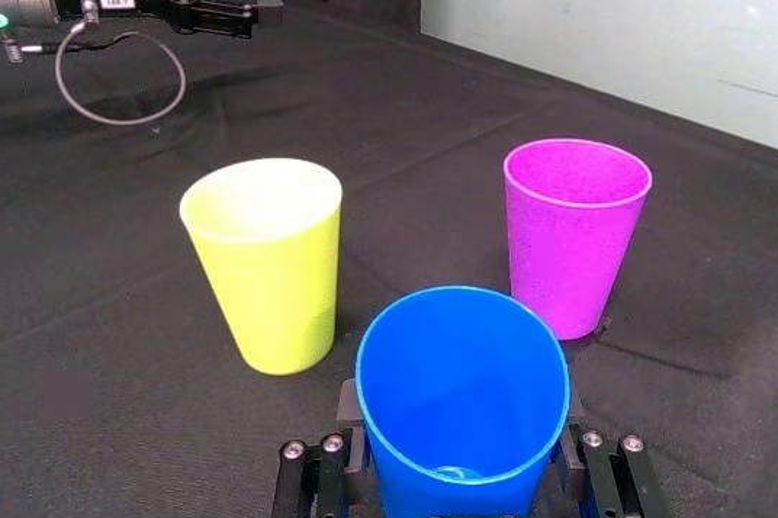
how wide would u say the yellow-green cup at 263,260 is
I need it in inches. -> 2.1
Could you estimate how far the yellow-green cup at 263,260 is from the camera (inches)? -> 8.2
Looking at this picture, how long is the yellow-green cup at 263,260 (inches)? -> 3.7
Quick check: how far is the purple cup at 576,229 from the blue cup at 462,405 (inches)? -> 3.4
